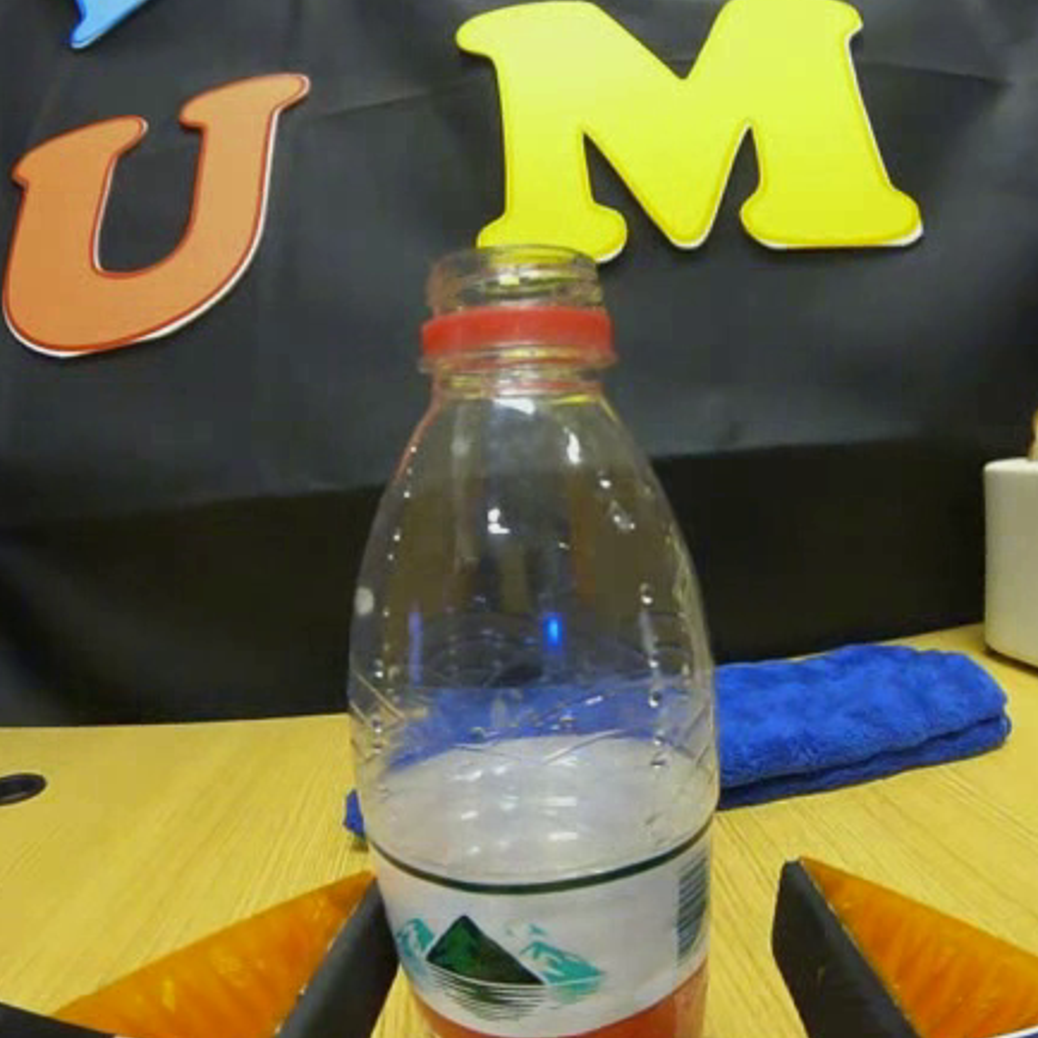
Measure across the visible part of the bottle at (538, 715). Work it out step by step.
True size ≈ 5.4 cm
Endpoints: (356, 725), (714, 707)
Size in pixels = √((714 − 356)² + (725 − 707)²) = 358 px
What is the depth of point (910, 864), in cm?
25.0
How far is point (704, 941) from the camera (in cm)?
11.8
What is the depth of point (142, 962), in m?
0.20
